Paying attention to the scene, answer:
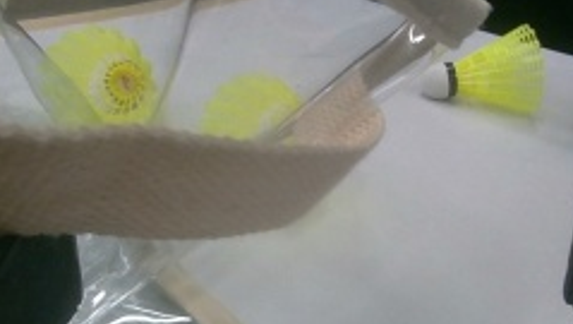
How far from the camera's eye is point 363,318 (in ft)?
0.651

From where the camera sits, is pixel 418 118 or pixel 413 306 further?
pixel 418 118

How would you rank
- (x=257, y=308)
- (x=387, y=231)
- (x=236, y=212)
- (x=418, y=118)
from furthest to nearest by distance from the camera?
(x=418, y=118)
(x=387, y=231)
(x=257, y=308)
(x=236, y=212)

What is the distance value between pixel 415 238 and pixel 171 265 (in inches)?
4.59

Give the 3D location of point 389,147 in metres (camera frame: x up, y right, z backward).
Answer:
(0.009, 0.064, -0.325)

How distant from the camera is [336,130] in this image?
0.134 meters

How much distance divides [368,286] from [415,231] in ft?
0.166

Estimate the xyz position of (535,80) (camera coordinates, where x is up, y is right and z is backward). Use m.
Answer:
(0.057, 0.174, -0.371)

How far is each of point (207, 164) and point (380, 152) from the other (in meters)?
0.245

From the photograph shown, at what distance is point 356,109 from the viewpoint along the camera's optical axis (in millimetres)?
132

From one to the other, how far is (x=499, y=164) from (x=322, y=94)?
219 mm

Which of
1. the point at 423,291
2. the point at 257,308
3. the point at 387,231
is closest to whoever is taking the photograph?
the point at 257,308

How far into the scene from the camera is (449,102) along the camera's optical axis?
1.319 ft

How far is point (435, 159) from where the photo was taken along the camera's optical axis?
318 millimetres

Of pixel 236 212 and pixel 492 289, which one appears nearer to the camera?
pixel 236 212

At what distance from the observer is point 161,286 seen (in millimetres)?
185

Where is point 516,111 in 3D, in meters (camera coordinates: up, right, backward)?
(0.038, 0.174, -0.399)

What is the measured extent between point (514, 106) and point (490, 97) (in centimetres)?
1.9

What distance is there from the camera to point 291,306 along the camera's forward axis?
0.649 feet

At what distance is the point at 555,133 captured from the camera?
37.6cm

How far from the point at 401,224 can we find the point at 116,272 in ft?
0.449

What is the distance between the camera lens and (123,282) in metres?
0.184

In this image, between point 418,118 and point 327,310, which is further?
point 418,118
